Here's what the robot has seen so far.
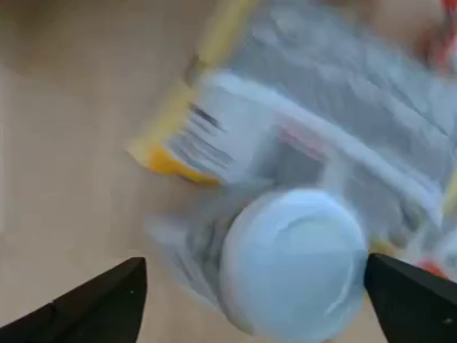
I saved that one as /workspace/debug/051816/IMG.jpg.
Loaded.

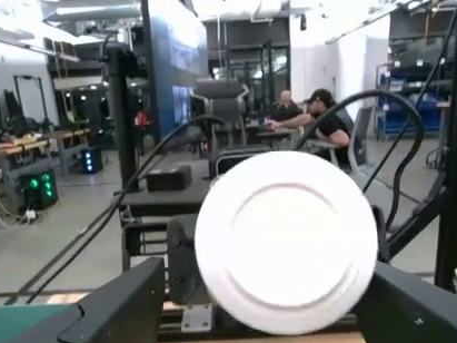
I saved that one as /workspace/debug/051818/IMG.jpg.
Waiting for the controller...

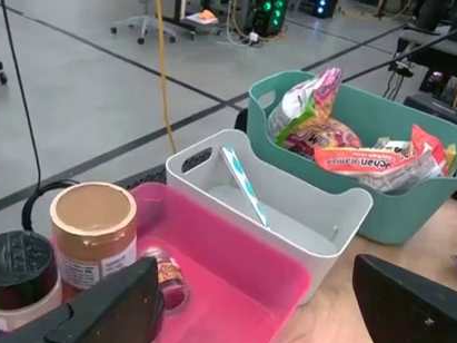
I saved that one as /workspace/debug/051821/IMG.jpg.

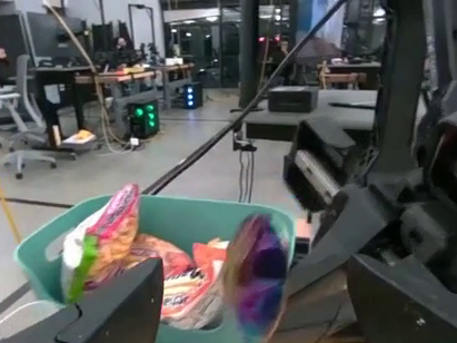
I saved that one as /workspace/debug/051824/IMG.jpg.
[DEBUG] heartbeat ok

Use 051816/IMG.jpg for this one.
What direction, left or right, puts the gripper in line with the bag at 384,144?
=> For the bag at 384,144, it's right.
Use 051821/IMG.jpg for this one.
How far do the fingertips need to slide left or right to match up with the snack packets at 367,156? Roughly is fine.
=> I'd say 15 centimetres right.
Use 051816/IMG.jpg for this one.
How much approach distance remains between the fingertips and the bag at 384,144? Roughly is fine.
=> Roughly 5 centimetres.
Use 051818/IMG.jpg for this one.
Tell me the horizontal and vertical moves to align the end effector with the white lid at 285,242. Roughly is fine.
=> About 1 centimetre right and 2 centimetres up.
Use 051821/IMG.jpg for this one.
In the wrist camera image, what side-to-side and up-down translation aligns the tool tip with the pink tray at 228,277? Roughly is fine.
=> Go 0 centimetres left and 14 centimetres down.
